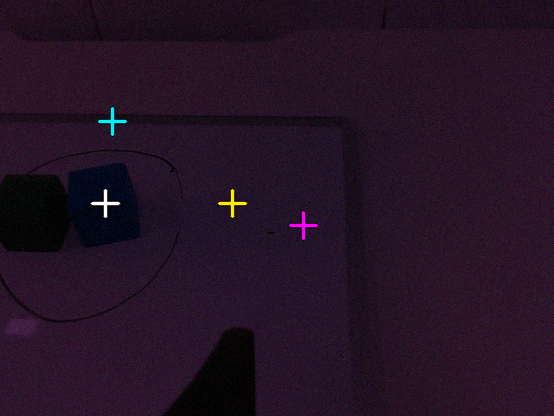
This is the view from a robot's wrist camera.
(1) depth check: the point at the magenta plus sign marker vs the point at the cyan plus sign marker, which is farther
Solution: the point at the cyan plus sign marker
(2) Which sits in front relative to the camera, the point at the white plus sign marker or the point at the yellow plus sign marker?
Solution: the point at the white plus sign marker
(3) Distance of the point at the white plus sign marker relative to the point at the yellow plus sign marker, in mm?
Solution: 121 mm
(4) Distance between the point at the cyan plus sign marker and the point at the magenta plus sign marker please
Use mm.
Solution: 267 mm
